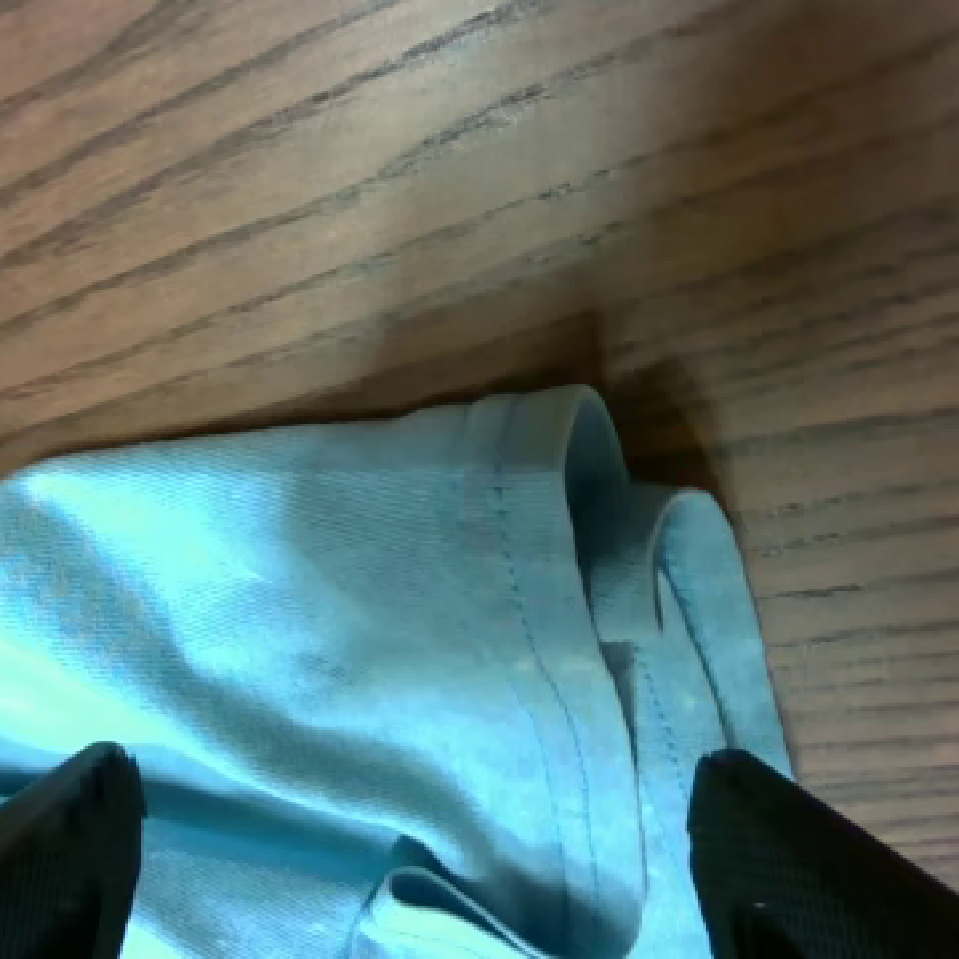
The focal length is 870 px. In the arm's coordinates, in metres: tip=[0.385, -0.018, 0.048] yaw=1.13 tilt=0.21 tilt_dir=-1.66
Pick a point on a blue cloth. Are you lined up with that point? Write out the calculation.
Blue cloth: pixel (400, 630)
Going straight down, the gripper lands at: (457, 617)
Offset right in the image ~ -0.010 m
Offset up in the image ~ -0.008 m
Image right, in the arm's axes = (cos(yaw), sin(yaw)) = (cos(1.13), sin(1.13)) = (0.427, 0.904)
Image up, in the arm's axes = (-sin(yaw), cos(yaw)) = (-0.904, 0.427)
Move = offset right * image right + offset up * image up = -0.010 * (0.427, 0.904) + (-0.008) * (-0.904, 0.427) = (0.003, -0.012) m
Target = tip + move = (0.385, -0.018) + (0.003, -0.012) = (0.388, -0.030) m
Length of the move = sqrt(0.003**2 + (-0.012)**2) = 0.012 m
Lined up (within 0.02 m)? 0.012 < 0.02, so yes
